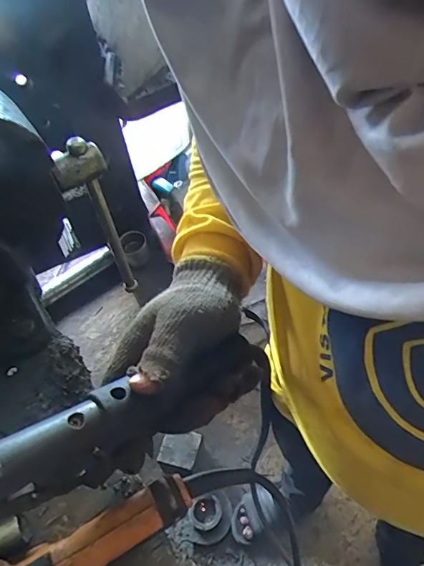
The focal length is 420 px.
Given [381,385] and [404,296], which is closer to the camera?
[404,296]

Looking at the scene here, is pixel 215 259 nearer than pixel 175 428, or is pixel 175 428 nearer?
pixel 175 428

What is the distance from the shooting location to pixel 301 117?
19.1 centimetres

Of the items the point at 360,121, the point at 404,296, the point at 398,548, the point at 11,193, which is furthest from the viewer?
the point at 398,548

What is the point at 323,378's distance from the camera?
29.5 centimetres

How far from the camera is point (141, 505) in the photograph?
0.938 ft

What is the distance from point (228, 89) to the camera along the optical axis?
0.788 feet

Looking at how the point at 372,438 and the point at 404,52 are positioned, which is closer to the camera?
the point at 404,52

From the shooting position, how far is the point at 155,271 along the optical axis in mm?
1342

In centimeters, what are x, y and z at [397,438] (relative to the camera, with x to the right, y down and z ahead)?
(11.4, 9.6, 25.7)

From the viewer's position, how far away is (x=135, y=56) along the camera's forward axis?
0.925m

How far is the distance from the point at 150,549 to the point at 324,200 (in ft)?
0.902

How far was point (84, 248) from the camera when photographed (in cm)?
122.9

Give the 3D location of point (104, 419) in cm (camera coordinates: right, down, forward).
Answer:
(-6.1, 7.7, 23.7)

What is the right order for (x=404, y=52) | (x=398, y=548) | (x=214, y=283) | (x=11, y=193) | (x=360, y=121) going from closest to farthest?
1. (x=404, y=52)
2. (x=360, y=121)
3. (x=214, y=283)
4. (x=11, y=193)
5. (x=398, y=548)

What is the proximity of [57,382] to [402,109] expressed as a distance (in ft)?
1.105

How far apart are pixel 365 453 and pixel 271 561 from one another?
0.942 metres

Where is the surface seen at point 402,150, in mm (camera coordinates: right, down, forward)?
(65, -45, 144)

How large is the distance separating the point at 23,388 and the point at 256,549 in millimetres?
904

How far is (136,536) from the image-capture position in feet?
0.924

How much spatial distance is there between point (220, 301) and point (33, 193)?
327 millimetres

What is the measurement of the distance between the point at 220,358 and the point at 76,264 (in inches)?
51.57

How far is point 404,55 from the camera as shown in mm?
135
